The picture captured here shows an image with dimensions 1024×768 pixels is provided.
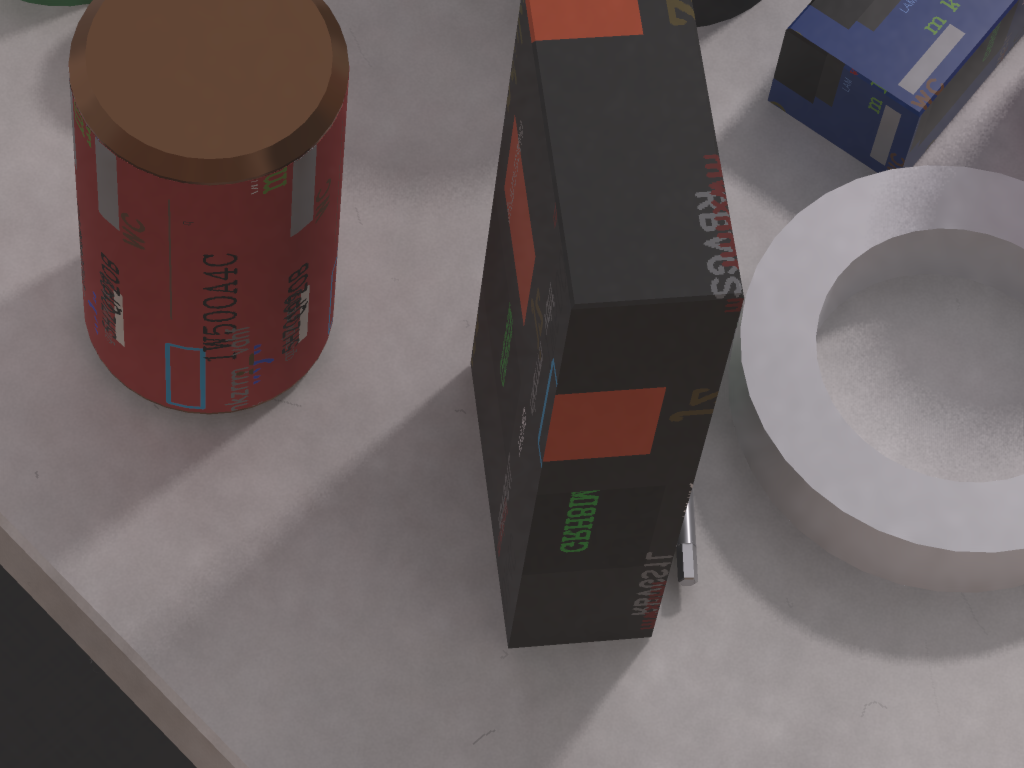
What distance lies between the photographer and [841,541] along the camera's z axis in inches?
34.85

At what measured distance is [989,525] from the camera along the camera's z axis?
87.4 centimetres

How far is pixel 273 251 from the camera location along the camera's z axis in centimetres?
83.0

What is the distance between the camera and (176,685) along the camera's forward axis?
86.2 cm

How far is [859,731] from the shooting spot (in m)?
0.870

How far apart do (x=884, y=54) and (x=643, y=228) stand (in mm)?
216

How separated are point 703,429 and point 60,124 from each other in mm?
245

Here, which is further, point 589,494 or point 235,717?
point 235,717

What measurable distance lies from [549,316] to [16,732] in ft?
2.816

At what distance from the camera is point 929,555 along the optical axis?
874mm

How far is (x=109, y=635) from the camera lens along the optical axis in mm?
868

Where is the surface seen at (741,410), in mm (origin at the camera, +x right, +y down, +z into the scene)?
(60, 7, 898)

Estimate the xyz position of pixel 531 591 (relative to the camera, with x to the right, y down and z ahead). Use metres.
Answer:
(0.005, 0.051, 0.844)

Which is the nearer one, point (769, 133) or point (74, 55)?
point (74, 55)

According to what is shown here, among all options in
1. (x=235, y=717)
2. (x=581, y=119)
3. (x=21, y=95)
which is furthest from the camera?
(x=21, y=95)

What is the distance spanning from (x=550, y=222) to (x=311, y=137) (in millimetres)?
84

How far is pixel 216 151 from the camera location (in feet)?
2.605
